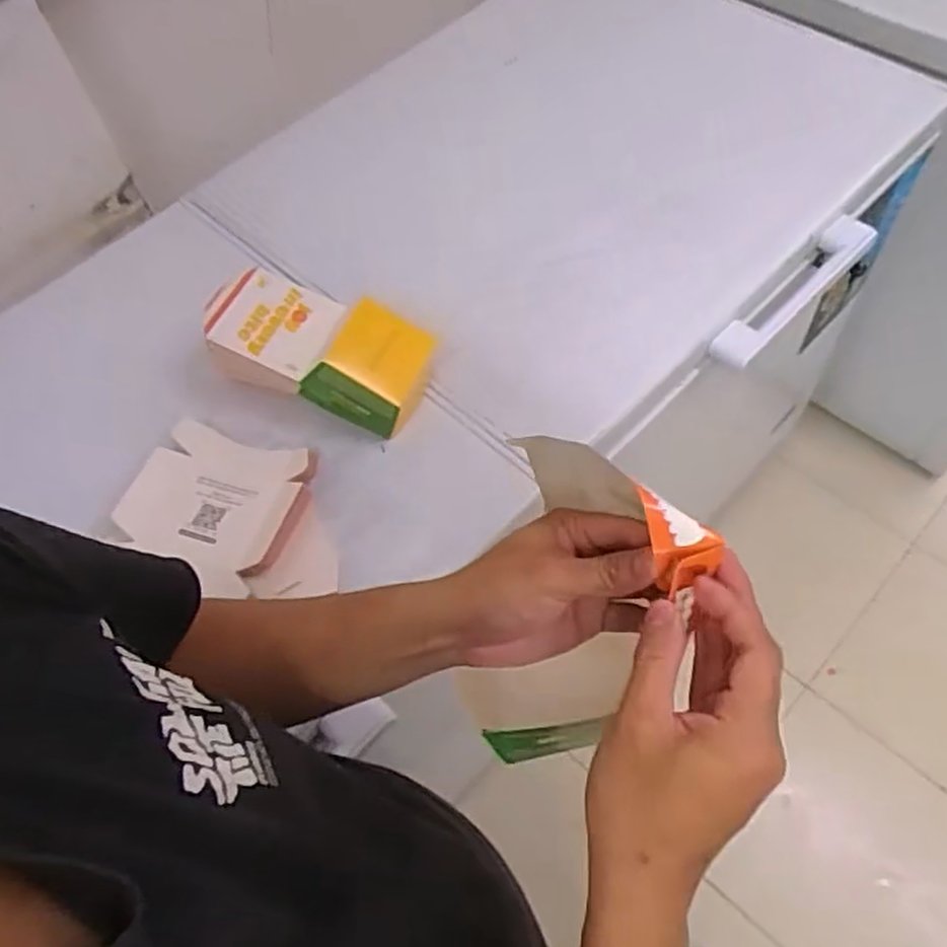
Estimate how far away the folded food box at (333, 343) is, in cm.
85.6
